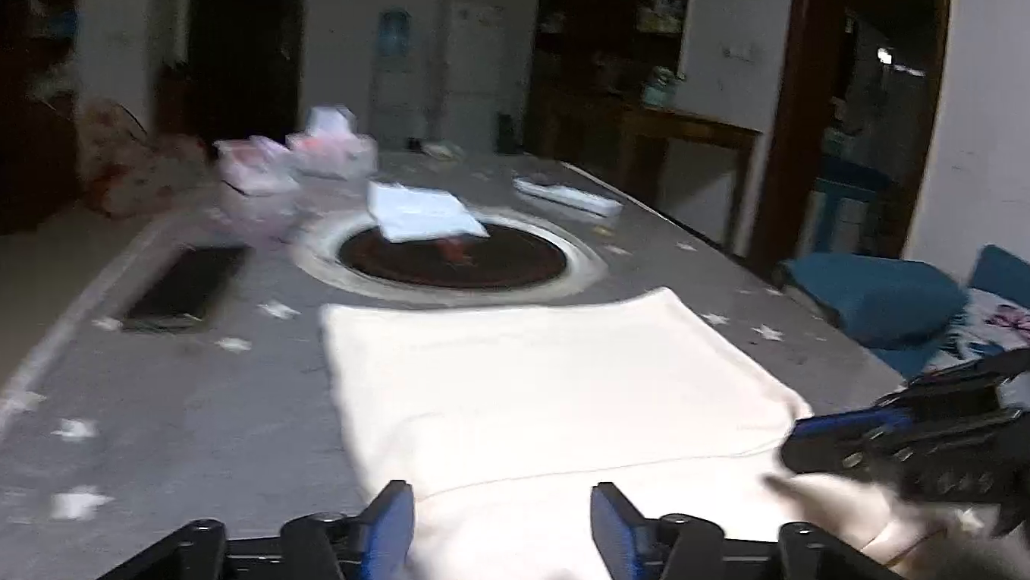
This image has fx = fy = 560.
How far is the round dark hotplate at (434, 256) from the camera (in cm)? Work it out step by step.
Actual size ≈ 23.3 cm
Edges: (338, 256), (566, 256)
Size in pixels = 566 - 338 = 228 px
Depth = focal length · actual size / size in pixels = 560 · 23.3 / 228 = 57.2 cm
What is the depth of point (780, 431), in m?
0.31
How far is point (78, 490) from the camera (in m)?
0.21
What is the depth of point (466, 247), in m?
0.58
